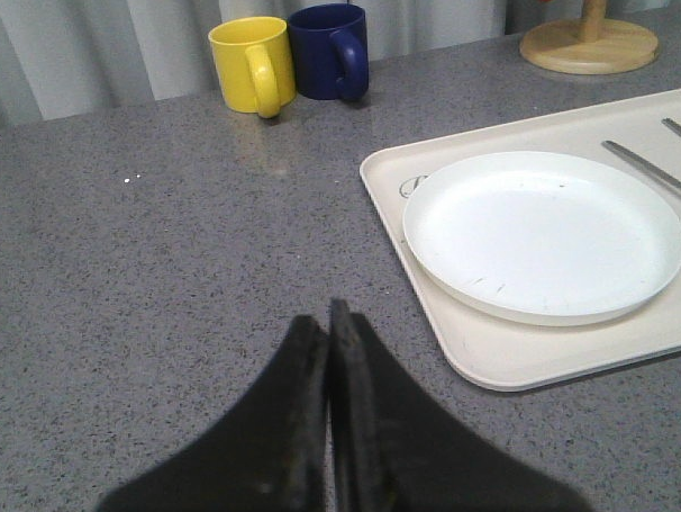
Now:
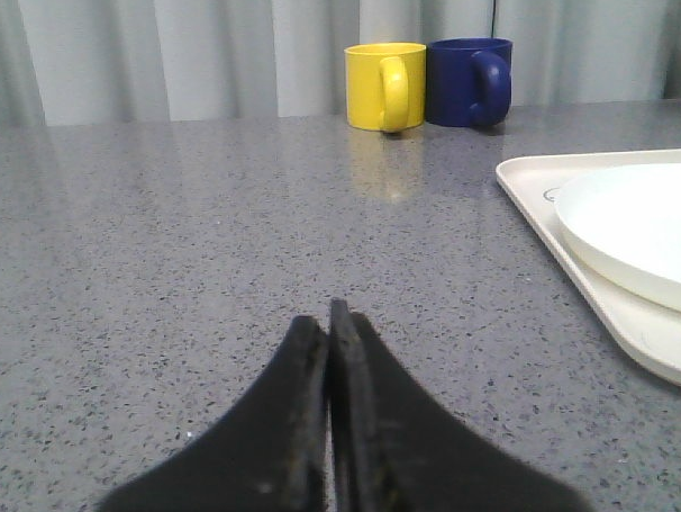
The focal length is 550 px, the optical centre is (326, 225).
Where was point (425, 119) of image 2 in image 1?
[297, 92]
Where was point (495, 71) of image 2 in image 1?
[351, 52]
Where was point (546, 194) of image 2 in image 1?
[402, 188]
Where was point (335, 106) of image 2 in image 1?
[210, 79]
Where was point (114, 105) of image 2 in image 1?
out of view
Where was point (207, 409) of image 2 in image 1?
hidden
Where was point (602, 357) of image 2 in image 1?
[437, 365]
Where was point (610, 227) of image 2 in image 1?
[449, 225]
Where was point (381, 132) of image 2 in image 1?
[258, 116]
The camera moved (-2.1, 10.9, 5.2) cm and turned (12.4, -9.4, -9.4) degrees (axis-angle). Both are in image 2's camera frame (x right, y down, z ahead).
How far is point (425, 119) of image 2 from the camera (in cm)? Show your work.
In image 1: (297, 92)
Lens distortion: small
Corrected for the turn = (297, 92) rotated by (-12.4, 9.4, 9.4) degrees = (399, 217)
Shift in y = 217 − 119 = 98 px
Pixels from centre = 217 − 225 = -8 px
Depth = (focal length × move down − pixels from centre × move ahead) ÷ shift = (550 × 10.9 − (-8) × 5.2) ÷ 98 = (5995 − (-41.6)) ÷ 98 = 6036.6 ÷ 98 = 61.6 cm
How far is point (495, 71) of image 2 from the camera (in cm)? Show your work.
In image 1: (351, 52)
Lens distortion: small
Corrected for the turn = (351, 52) rotated by (-12.4, 9.4, 9.4) degrees = (458, 187)
Shift in y = 187 − 71 = 116 px
Pixels from centre = 187 − 225 = -38 px
Depth = (focal length × move down − pixels from centre × move ahead) ÷ shift = (550 × 10.9 − (-38) × 5.2) ÷ 116 = (5995 − (-197.6)) ÷ 116 = 6192.6 ÷ 116 = 53.4 cm
